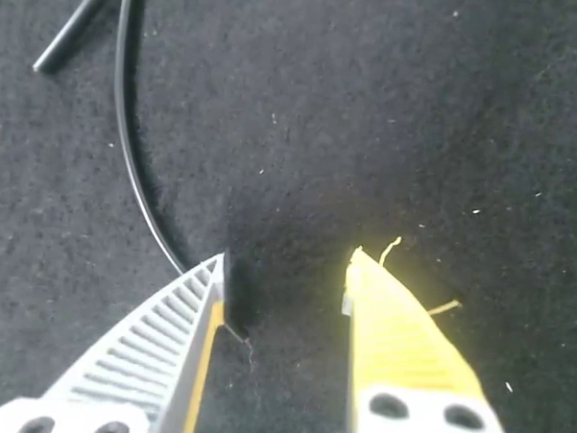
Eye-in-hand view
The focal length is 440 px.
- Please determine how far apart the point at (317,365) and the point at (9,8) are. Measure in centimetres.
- Around 14 centimeters, point to point.
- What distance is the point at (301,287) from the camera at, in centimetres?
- I'd estimate 13 centimeters.
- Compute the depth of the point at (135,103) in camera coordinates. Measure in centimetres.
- Depth: 12 centimeters.
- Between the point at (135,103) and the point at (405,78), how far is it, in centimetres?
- approx 8 centimeters
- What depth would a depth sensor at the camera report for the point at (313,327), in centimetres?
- Roughly 14 centimeters from the viewpoint.
